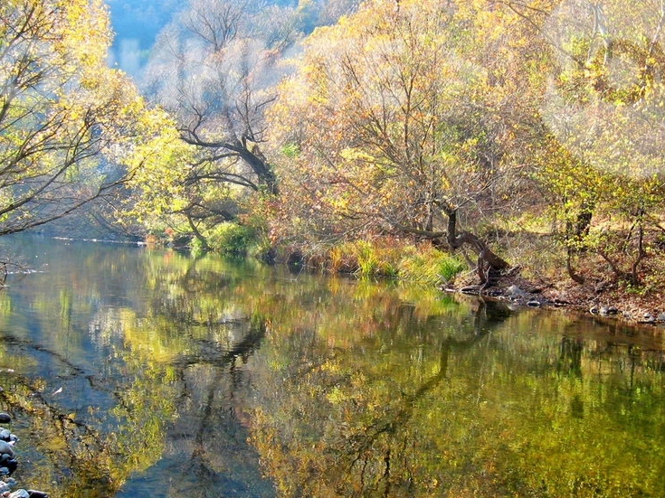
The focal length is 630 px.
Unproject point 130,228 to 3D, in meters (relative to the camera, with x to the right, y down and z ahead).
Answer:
(-15.51, -1.60, 48.93)

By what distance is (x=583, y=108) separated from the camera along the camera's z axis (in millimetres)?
15716

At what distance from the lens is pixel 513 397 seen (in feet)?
28.4

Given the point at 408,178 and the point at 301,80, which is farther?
the point at 301,80

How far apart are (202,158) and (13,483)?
95.7ft

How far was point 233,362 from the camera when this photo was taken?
33.4 ft

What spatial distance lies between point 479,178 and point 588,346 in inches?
306

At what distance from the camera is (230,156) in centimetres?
3433

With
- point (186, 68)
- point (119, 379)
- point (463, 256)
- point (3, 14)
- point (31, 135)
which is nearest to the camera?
point (119, 379)

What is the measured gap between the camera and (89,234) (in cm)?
5162

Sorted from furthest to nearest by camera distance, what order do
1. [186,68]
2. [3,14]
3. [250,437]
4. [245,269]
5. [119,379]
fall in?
1. [186,68]
2. [245,269]
3. [3,14]
4. [119,379]
5. [250,437]

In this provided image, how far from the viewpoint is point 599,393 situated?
8.94 meters

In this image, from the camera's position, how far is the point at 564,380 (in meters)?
9.66

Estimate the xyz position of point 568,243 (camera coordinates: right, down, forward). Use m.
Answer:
(6.26, -0.14, 16.77)

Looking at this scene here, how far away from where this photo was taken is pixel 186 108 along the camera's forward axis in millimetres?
32665

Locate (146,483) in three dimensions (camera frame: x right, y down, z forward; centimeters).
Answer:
(-162, 205, 554)

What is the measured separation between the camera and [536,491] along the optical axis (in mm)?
5608

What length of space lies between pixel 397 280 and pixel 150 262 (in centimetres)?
1232

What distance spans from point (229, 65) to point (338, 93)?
18.3 m

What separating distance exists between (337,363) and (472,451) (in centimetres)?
407

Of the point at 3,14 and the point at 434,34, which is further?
the point at 434,34

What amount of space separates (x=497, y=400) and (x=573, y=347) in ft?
14.0

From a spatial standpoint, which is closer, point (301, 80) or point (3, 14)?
point (3, 14)
